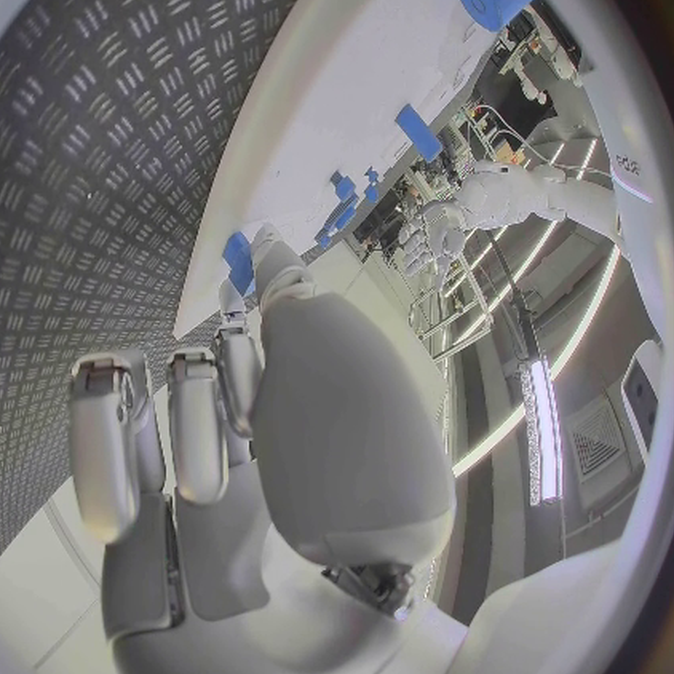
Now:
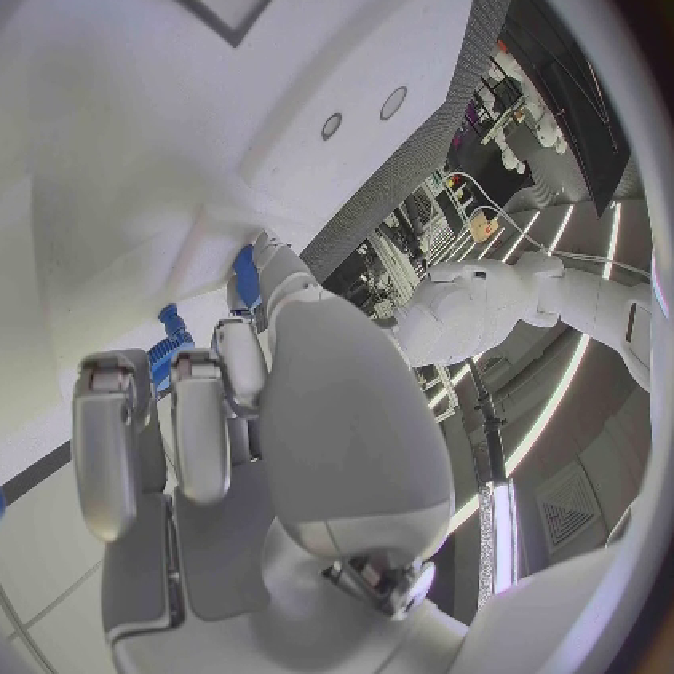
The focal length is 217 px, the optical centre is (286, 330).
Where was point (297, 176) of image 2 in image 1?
[426, 113]
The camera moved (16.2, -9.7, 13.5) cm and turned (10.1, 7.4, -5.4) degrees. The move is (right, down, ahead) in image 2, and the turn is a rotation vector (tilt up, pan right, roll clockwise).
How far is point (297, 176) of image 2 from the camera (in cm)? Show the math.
Same point in image 1: (426, 113)
Lens distortion: too large to triangulate
Depth by eye ≈ 11.0 cm
